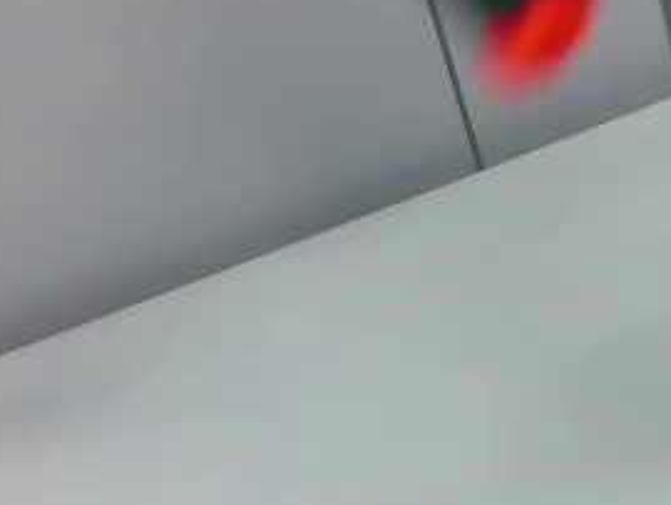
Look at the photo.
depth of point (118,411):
68.1 cm
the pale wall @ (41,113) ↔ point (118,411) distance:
16.5 cm
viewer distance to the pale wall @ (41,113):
76.0 cm
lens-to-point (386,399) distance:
61.6 cm
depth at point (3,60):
74.6 cm
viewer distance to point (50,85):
75.6 cm
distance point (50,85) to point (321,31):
13.4 cm
